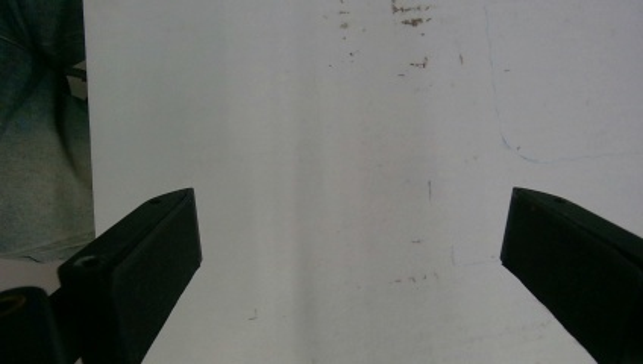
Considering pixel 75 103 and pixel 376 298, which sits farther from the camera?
pixel 75 103

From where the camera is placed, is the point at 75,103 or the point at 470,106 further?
the point at 75,103

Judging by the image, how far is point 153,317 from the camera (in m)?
0.073

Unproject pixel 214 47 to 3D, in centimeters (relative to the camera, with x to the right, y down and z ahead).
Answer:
(-7.7, -9.7, 23.8)

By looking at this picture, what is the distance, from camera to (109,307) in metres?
0.059

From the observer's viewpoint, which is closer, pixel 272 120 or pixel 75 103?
pixel 272 120

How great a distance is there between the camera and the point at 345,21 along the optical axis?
0.249m

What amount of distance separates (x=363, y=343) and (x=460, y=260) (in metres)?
0.096

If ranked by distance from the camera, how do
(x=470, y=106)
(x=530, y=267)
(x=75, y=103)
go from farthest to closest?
(x=75, y=103), (x=470, y=106), (x=530, y=267)

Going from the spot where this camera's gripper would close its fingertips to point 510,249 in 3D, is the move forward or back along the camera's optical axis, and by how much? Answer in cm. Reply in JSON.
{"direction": "back", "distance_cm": 1.8}

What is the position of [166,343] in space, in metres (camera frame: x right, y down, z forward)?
(-0.106, 0.111, 0.225)

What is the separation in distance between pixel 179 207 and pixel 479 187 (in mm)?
233

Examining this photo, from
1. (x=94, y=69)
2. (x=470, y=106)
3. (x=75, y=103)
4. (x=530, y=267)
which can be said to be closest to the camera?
(x=530, y=267)

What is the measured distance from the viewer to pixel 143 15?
23.4 centimetres

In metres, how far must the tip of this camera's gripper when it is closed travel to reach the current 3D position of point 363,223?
0.135

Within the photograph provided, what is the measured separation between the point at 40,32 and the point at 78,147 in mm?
163

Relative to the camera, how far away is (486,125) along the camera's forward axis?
258 millimetres

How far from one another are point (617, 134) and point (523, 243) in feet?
0.885

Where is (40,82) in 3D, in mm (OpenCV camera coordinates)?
(-311, -110, 363)

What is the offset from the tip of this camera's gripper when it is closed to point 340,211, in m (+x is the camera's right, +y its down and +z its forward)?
(0.005, 0.015, 0.130)

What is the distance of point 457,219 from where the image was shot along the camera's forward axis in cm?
25.2

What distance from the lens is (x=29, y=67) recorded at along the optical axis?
0.361 m

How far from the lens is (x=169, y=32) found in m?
0.235

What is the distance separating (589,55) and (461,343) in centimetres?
25.6

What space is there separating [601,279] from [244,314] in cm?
21.2

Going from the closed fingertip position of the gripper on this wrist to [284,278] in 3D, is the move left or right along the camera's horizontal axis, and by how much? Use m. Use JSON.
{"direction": "left", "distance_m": 0.035}

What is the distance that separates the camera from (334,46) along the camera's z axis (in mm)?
248
